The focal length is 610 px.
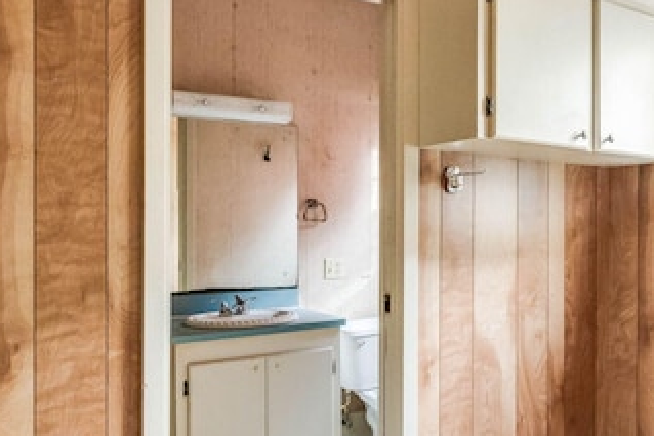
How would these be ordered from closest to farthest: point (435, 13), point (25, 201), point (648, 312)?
point (25, 201) → point (435, 13) → point (648, 312)

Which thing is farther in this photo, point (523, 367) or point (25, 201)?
point (523, 367)

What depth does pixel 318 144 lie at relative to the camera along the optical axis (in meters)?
3.46

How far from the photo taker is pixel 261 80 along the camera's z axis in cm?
328

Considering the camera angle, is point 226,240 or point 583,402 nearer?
point 583,402

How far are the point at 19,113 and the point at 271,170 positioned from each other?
1.73 m

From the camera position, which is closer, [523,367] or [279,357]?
[523,367]

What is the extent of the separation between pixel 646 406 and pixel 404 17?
188 centimetres

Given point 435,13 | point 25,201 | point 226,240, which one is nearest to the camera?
point 25,201

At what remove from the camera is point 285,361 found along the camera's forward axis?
9.19ft

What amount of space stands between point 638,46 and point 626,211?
72cm

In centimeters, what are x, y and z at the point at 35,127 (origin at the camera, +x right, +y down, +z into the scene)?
(-71, -22, 162)

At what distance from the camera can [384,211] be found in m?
2.16

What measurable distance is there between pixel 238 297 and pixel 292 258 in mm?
354

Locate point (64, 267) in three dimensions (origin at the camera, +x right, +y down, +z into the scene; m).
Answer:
(-0.66, 0.13, 1.64)

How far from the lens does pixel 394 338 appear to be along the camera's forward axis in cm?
210

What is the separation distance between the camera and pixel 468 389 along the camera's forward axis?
7.30 feet

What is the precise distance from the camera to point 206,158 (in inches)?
123

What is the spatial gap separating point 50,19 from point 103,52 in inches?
5.3

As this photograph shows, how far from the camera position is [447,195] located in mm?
2205

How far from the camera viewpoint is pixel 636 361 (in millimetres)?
2468

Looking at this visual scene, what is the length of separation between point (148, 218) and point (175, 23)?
164 cm

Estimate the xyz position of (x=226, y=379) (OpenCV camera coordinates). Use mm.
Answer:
(-419, 703, 2678)
